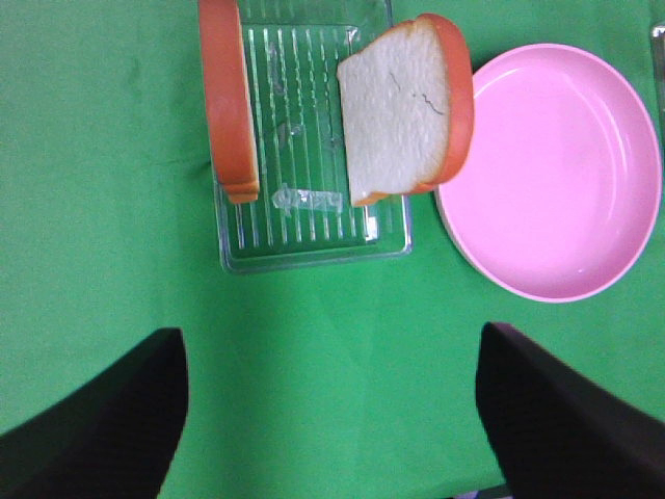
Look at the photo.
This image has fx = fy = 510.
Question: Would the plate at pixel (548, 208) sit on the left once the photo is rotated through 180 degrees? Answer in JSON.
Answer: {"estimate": "yes"}

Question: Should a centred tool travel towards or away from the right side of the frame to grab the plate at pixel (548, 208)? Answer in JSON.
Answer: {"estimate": "towards"}

